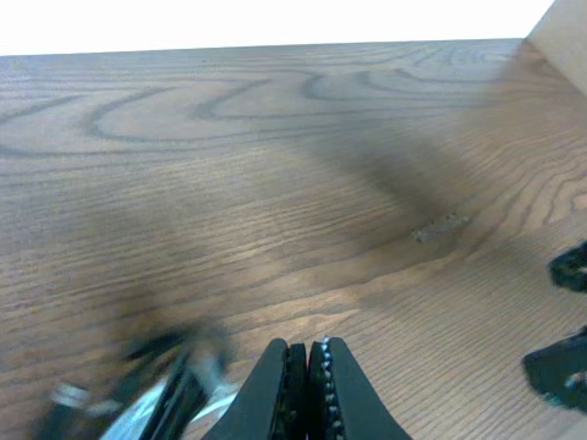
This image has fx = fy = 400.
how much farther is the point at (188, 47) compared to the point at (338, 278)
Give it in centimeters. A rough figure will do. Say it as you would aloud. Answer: Eleven centimetres
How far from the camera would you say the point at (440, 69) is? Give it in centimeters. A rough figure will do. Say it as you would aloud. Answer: Sixty centimetres
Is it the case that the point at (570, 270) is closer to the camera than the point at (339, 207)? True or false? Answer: True
